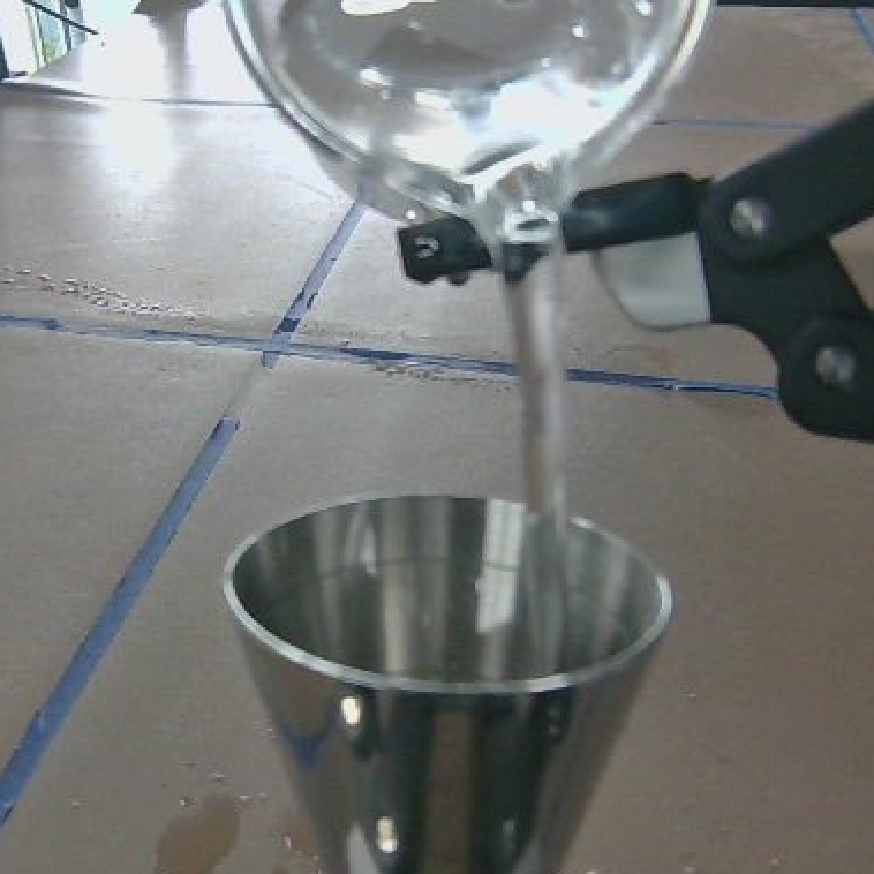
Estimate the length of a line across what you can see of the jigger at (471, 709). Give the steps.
Real size ≈ 6.2 cm
Edge pixels: (268, 709), (626, 709)
Apparent size = 626 − 268 = 358 px
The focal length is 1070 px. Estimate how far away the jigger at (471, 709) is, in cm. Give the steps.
Distance from the camera = focal length × real size / apparent size = 1070 × 6.2 / 358 = 18.5 cm
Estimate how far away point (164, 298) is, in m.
0.639
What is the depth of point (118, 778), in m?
0.351
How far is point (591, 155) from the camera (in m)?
0.135
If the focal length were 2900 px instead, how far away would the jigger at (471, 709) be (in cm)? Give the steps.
Distance from the camera = focal length × real size / apparent size = 2900 × 6.2 / 358 = 50.2 cm
